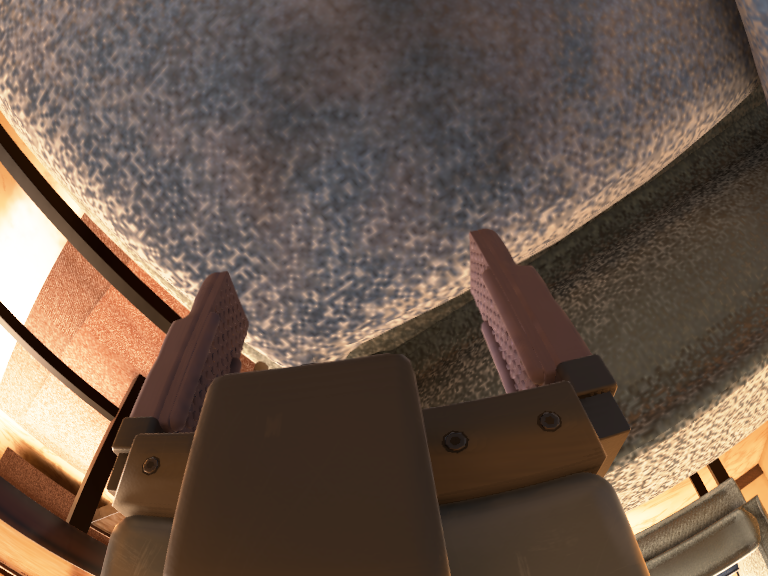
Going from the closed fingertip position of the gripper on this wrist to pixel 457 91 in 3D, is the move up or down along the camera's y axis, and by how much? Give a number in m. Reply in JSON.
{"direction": "up", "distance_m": 0.082}

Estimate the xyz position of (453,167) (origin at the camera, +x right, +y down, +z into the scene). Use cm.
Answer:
(3.2, -5.5, 17.6)

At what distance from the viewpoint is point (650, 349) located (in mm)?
217

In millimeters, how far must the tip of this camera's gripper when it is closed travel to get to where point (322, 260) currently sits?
46

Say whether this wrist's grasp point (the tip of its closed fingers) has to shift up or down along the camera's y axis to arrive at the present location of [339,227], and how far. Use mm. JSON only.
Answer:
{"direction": "up", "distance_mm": 26}

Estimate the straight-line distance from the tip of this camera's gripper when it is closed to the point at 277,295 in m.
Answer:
0.068

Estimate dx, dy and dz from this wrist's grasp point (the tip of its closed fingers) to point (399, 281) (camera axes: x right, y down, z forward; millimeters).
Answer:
(21, 0, 50)

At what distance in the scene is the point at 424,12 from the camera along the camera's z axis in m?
0.138

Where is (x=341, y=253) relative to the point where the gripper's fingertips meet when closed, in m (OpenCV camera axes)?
(-0.008, -0.014, 0.039)

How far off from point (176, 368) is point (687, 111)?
0.261 m

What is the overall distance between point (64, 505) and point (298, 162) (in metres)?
2.591

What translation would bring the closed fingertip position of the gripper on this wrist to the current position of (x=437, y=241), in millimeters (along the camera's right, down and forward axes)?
(39, -20, 38)

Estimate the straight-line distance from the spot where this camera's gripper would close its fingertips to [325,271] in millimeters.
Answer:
48

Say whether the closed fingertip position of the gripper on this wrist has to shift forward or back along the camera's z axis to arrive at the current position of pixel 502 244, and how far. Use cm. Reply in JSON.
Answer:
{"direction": "back", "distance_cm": 2.1}

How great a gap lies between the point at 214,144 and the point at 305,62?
56 mm

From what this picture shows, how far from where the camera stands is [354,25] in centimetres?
14.0

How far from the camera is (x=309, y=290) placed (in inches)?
8.19

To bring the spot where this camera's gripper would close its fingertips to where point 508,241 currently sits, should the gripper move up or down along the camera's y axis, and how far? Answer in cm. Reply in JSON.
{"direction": "up", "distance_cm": 2.1}

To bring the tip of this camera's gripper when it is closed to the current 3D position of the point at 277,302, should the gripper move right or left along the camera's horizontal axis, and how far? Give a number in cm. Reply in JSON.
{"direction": "left", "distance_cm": 4.5}

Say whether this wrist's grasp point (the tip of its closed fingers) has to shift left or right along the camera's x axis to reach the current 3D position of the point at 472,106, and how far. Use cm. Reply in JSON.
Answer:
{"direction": "right", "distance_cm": 5.2}
